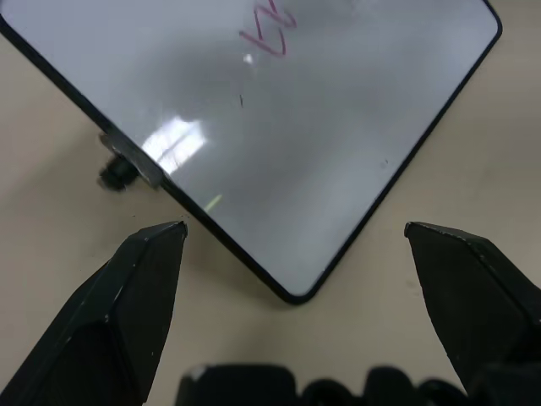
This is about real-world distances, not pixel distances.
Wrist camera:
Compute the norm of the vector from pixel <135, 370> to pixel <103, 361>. About 0.7 cm.
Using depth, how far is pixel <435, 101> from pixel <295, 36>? About 10.1 cm.
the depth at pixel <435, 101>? About 20.8 cm.
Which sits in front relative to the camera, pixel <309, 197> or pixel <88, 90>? Pixel <88, 90>.
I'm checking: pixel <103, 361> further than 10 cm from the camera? No.
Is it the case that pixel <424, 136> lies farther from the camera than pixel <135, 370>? Yes.
